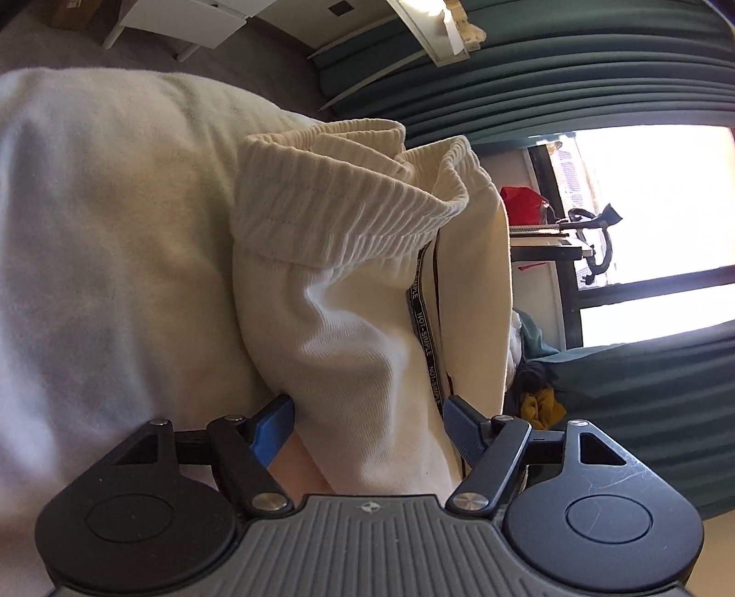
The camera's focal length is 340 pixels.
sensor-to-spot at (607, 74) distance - 97.3 centimetres.
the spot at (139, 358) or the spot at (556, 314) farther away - The spot at (556, 314).
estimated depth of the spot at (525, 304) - 150.6 centimetres.
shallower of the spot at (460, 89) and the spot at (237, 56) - The spot at (237, 56).
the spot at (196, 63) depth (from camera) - 81.0 centimetres.
